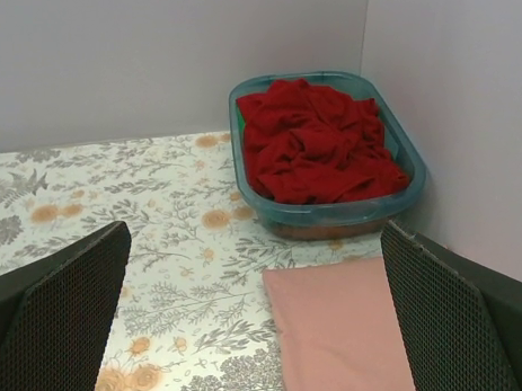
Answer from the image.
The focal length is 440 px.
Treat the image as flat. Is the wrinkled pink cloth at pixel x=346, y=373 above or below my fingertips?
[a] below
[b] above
[a] below
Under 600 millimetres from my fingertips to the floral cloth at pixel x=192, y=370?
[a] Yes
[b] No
[a] Yes
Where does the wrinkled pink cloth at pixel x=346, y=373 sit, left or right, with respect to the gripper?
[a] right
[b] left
[a] right
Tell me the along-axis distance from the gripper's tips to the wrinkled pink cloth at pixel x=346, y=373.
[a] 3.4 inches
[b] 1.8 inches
[b] 1.8 inches
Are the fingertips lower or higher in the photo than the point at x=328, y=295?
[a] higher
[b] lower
[a] higher
